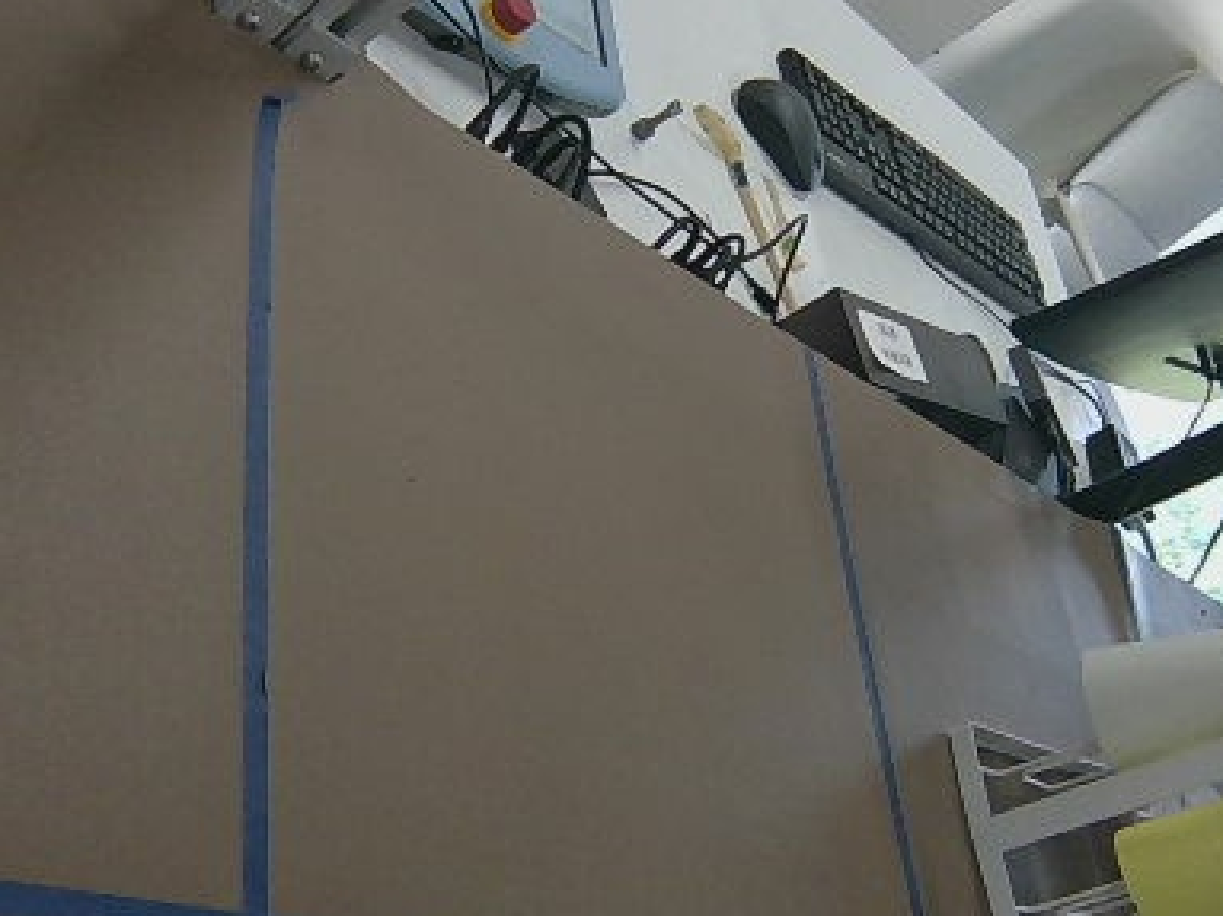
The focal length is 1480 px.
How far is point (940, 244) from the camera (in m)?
1.45
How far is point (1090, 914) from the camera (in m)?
0.85
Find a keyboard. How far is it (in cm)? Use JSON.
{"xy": [879, 170], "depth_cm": 139.6}
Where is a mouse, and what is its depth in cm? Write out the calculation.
Position in the image: (774, 106)
Endpoints: (750, 82), (823, 175)
Apparent span = sqrt((823 - 750)**2 + (175 - 82)**2) = 118 px
Real span ~ 10.0 cm
Distance = focal length * real span / apparent span = 1480 * 10.0 / 118 = 125.4 cm
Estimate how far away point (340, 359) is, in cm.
58.9
